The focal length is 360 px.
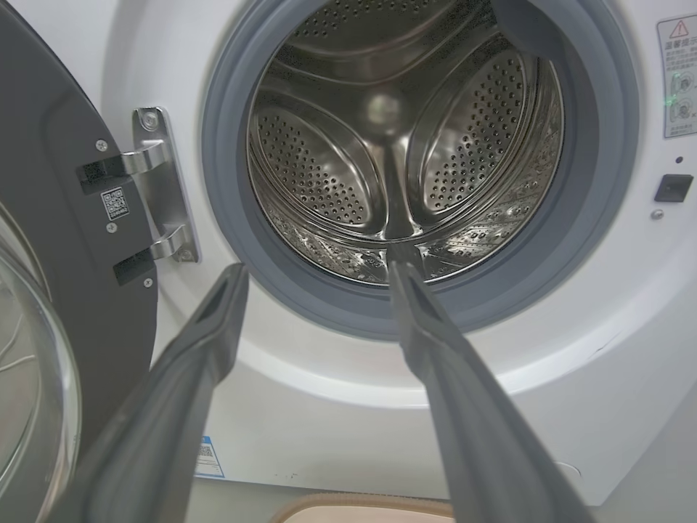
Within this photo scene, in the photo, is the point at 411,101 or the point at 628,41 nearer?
the point at 628,41

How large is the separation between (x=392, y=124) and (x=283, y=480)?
600 millimetres

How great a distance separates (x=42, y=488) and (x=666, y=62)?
0.473 m

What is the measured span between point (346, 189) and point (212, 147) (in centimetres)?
44.2

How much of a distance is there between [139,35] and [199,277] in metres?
0.214

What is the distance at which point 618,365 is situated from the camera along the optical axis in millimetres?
359

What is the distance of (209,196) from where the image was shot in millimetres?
310

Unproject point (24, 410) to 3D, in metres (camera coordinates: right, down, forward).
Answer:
(-0.221, 0.102, 0.227)

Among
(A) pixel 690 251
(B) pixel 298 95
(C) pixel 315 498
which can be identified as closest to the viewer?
(A) pixel 690 251

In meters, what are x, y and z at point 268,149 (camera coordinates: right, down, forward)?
(-0.156, -0.216, 0.685)

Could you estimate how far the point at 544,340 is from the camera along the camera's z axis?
1.235 ft

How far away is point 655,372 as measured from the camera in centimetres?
36.4

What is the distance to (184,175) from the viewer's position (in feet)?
0.992

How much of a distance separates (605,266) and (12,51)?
0.454m

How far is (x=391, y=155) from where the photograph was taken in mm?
669

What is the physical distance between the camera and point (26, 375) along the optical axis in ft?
0.734

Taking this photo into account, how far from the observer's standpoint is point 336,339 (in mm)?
393

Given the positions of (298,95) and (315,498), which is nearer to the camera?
(315,498)

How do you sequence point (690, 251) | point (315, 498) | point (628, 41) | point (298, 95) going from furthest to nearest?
1. point (298, 95)
2. point (315, 498)
3. point (690, 251)
4. point (628, 41)

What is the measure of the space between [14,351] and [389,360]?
1.065 feet

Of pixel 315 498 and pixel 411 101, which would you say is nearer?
pixel 315 498

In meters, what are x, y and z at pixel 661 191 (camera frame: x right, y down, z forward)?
(0.246, -0.055, 0.288)

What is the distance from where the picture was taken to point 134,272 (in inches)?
10.92
